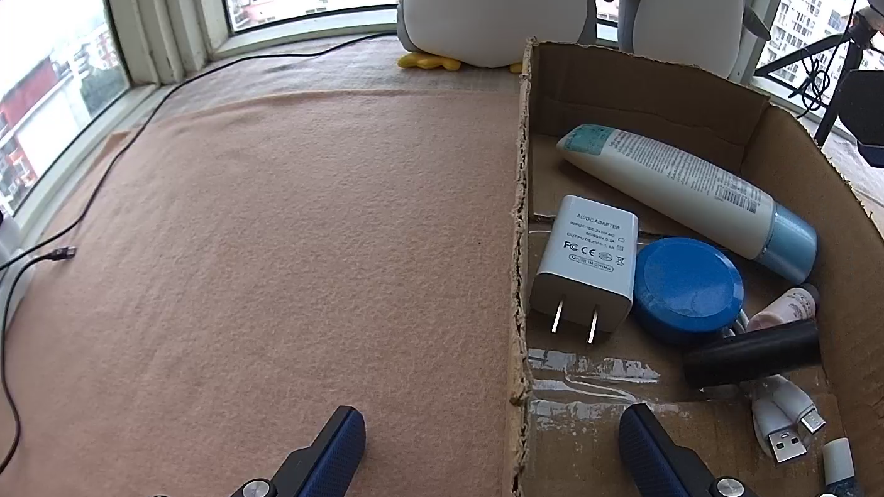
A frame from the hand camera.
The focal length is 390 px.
[request] The small pink bottle near (x=796, y=303) is where the white power adapter near (x=583, y=283) has to end up. Which way does it move, left or right?
[reply] right
[request] Based on the image, is the white power adapter near (x=583, y=283) less than 2 centimeters across? (yes/no)
[reply] No.
[request] In camera-relative terms, what left/right, up/down and forward/back movement carries the blue cap near (x=688, y=289) to the position of the small pink bottle near (x=796, y=303)? (in cm) Use signs: + is right and down and forward.
[reply] (4.9, 0.5, -1.3)
